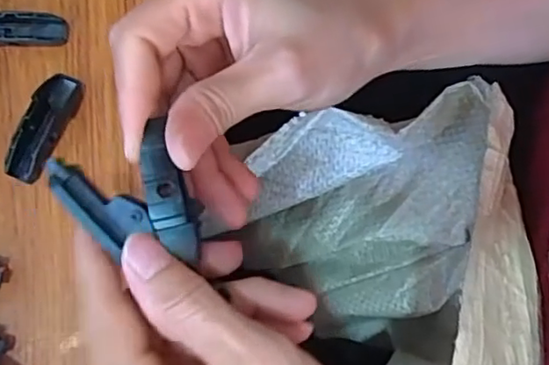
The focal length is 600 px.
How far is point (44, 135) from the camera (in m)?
0.278
